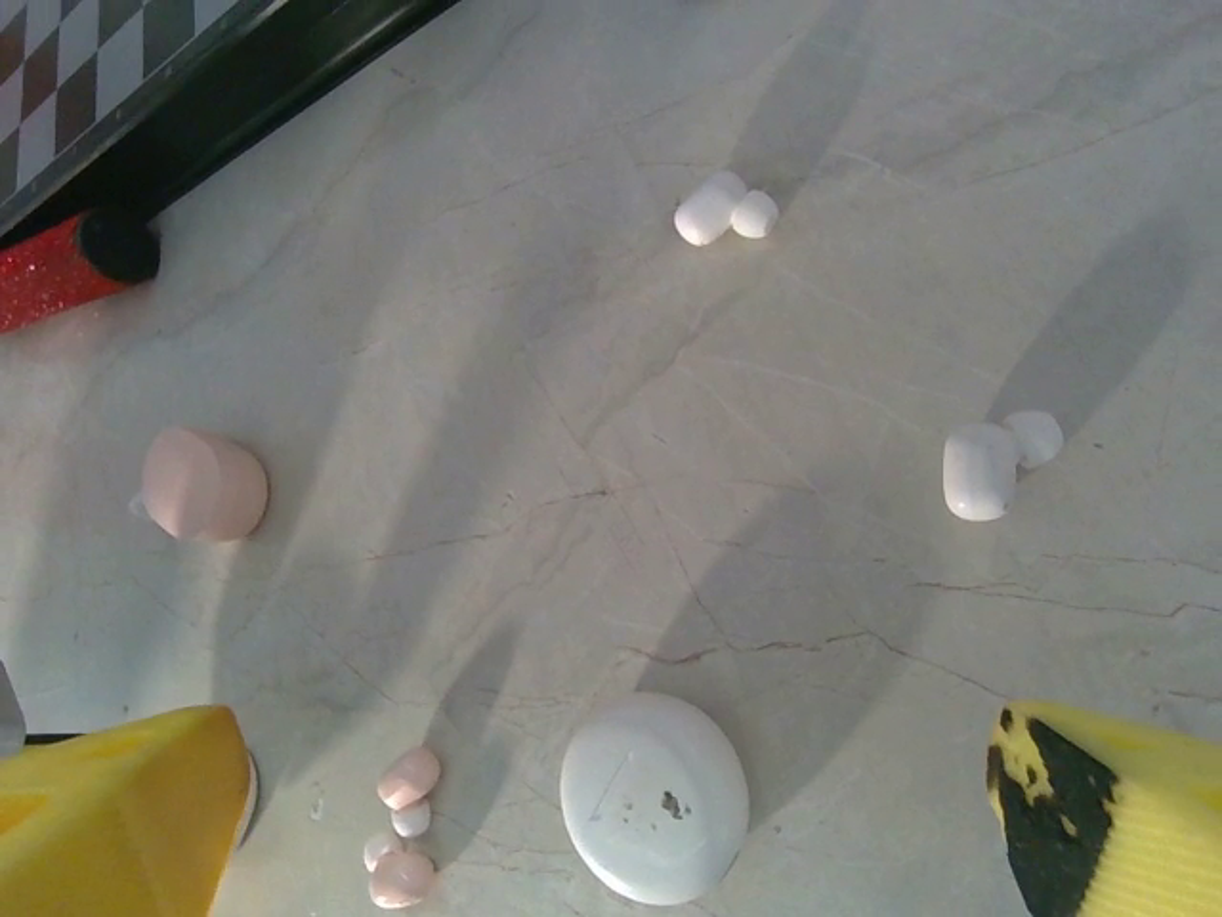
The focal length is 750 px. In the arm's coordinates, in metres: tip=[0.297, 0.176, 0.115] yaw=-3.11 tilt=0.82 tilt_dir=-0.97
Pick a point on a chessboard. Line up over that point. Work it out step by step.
Chessboard: at (79, 58)
Going straight down, the gripper lands at: (829, 681)
Offset right in the picture ≈ -0.332 m
Offset up in the picture ≈ 0.288 m
Picture right, in the arm's axes = (cos(yaw), sin(yaw)) = (cos(-3.11), sin(-3.11)) = (-1.000, -0.032)
Picture up, in the arm's axes = (-sin(yaw), cos(yaw)) = (0.032, -1.000)
Move = offset right * picture right + offset up * picture up = -0.332 * (-1.000, -0.032) + 0.288 * (0.032, -1.000) = (0.341, -0.277) m
New position = tip + move = (0.297, 0.176) + (0.341, -0.277) = (0.638, -0.101) m
Length of the move = sqrt(0.341^2 + (-0.277)^2) = 0.439 m
Lined up before the move (within 0.02 m)? 0.439 >= 0.02, so no
